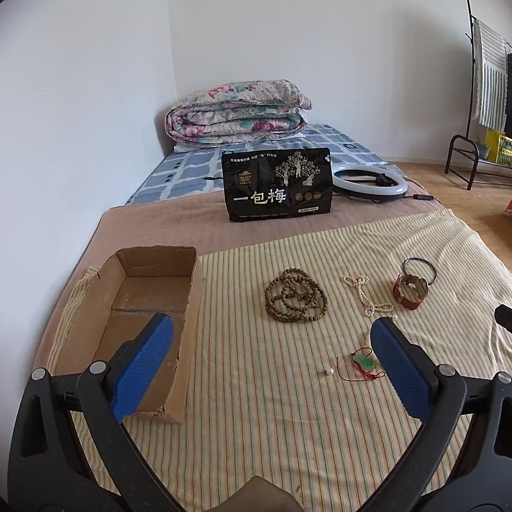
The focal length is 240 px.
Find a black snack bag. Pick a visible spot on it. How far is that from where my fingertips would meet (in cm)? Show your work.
Where the fingertips would meet: at (268, 312), depth ≈ 13.1 cm
Black snack bag: at (278, 184), depth ≈ 51.3 cm
Ahead = object depth - fingertip depth = 51.3 - 13.1 = 38.2 cm
Right of the fingertips ≈ 2.0 cm
Down from the fingertips ≈ -17.3 cm
Total distance = √(ahead² + right² + down²) = √(38.2² + 2.0² + (-17.3)²) = 42.0 cm
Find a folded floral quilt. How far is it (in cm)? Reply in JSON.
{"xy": [237, 112], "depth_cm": 107.1}
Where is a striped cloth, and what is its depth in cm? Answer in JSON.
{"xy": [268, 394], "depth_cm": 24.8}
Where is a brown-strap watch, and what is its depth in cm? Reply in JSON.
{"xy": [410, 292], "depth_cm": 34.7}
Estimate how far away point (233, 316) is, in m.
0.342
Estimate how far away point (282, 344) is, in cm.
30.1
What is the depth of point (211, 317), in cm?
34.2
